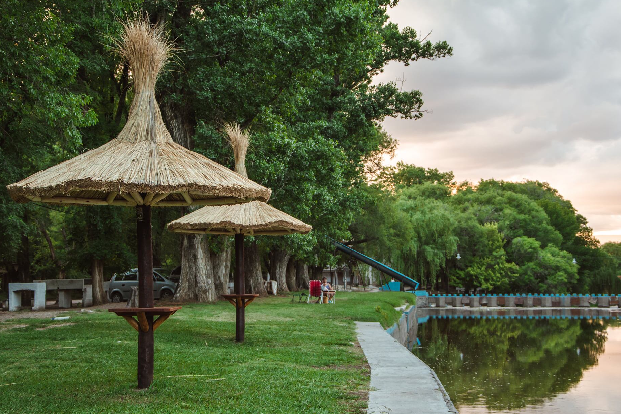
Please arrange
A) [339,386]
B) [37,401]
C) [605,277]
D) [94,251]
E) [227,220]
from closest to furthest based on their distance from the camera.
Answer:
[37,401] < [339,386] < [227,220] < [94,251] < [605,277]

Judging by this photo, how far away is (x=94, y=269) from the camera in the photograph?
22.4 metres

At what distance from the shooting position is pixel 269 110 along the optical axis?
18.0 meters

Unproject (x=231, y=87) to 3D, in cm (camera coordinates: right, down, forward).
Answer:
(-241, -361, 1752)

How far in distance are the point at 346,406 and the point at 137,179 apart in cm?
311

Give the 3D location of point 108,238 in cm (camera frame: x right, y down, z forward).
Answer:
(-770, 120, 2190)

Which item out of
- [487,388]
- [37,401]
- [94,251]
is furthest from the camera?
[94,251]

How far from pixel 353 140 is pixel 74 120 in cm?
1780

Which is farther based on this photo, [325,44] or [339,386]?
[325,44]

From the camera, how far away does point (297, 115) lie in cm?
2263

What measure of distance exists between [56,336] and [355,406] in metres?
7.18

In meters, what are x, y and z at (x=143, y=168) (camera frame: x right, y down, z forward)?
(-1.75, -0.40, 6.04)

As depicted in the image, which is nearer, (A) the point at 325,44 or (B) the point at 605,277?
(A) the point at 325,44

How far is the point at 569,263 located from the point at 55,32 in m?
47.9

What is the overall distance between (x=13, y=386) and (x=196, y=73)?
41.5 ft

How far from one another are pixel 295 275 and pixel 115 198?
114 ft

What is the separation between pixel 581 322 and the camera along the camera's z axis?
32.1m

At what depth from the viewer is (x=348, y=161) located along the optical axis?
27010mm

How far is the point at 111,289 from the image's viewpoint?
25.9 m

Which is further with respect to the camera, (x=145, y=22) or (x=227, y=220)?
(x=227, y=220)

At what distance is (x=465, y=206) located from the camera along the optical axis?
197 ft

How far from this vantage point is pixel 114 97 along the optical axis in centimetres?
2368

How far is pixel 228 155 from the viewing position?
18163 millimetres
